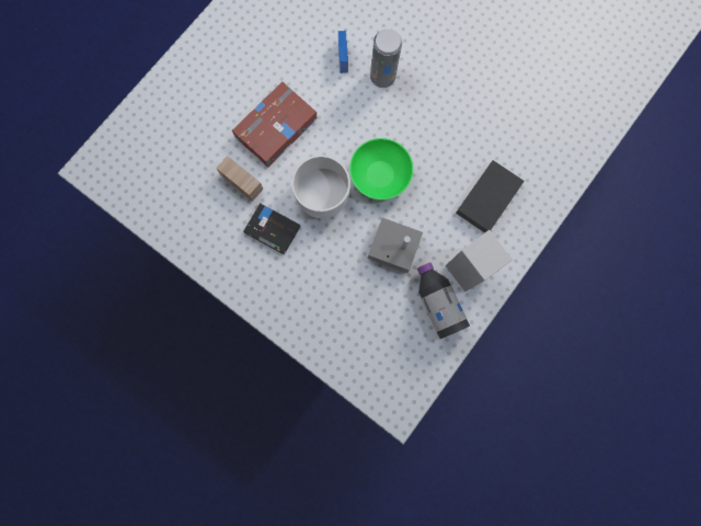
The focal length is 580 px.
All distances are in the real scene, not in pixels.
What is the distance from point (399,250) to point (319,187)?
0.202 m

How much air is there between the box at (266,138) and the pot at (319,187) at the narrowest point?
0.060 m

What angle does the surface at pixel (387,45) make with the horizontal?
1 deg

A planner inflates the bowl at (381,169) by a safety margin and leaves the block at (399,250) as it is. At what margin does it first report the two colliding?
0.034 m

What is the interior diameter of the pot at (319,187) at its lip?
0.102 m

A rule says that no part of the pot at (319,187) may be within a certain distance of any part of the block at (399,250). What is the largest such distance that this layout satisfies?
0.075 m

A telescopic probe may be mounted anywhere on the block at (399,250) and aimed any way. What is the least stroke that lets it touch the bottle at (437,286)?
0.012 m

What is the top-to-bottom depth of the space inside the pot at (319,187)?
0.059 m

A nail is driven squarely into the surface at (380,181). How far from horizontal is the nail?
89 deg

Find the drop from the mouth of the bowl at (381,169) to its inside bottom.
0.036 m

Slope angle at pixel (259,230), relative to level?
1 deg

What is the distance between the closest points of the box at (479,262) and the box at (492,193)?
0.042 m

